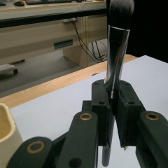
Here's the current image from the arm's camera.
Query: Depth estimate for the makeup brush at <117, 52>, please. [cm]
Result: It's roughly 8.3 cm from the lens.
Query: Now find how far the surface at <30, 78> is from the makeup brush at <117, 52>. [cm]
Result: That's roughly 179.4 cm.
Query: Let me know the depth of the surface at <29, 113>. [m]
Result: About 0.374 m.
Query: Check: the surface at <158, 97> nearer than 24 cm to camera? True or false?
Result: False.
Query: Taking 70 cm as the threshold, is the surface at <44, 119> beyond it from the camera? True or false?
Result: False.
